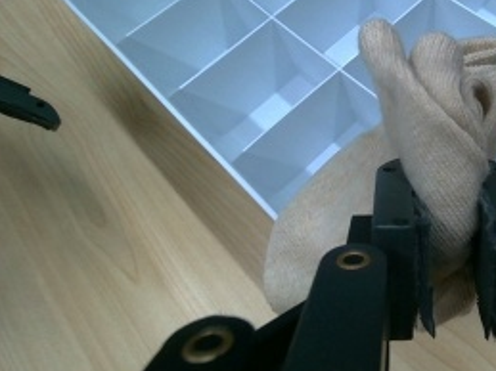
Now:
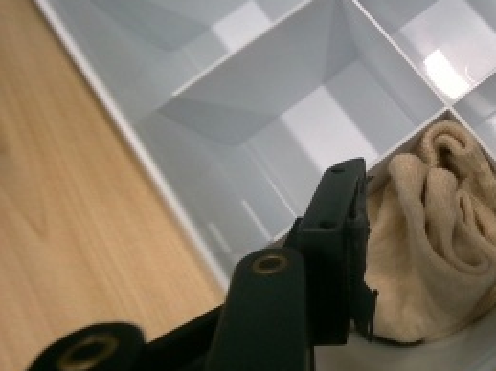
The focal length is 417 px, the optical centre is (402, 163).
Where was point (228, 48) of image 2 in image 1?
[262, 128]
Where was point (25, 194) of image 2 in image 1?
[121, 253]
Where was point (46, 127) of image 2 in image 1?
[133, 203]
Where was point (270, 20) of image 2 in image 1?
[291, 104]
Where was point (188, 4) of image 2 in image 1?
[235, 101]
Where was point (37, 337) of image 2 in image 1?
[138, 358]
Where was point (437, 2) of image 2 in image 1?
hidden
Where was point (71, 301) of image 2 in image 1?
[162, 326]
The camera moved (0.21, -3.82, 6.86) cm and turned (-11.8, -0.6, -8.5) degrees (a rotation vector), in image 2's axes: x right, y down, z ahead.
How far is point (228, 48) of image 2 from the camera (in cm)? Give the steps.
In image 1: (262, 128)
Lens distortion: small
Corrected for the turn = (262, 128) rotated by (11.8, 0.6, 8.5) degrees = (274, 18)
Disparity in x = 274 - 228 = 46 px
Pixels from centre = 274 - 402 = -128 px
Depth = (focal length * move right - pixels from centre * move ahead) / disparity = (417 * 0.21 - (-128) * 6.86) / 46 = (87.57 - (-878.08)) / 46 = 965.65 / 46 = 21.0 cm
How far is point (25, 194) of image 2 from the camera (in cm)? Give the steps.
In image 1: (121, 253)
Lens distortion: small
Corrected for the turn = (121, 253) rotated by (11.8, 0.6, 8.5) degrees = (127, 125)
Disparity in x = 127 - 25 = 102 px
Pixels from centre = 127 - 402 = -275 px
Depth = (focal length * move right - pixels from centre * move ahead) / disparity = (417 * 0.21 - (-275) * 6.86) / 102 = (87.57 - (-1886.5)) / 102 = 1974.07 / 102 = 19.4 cm
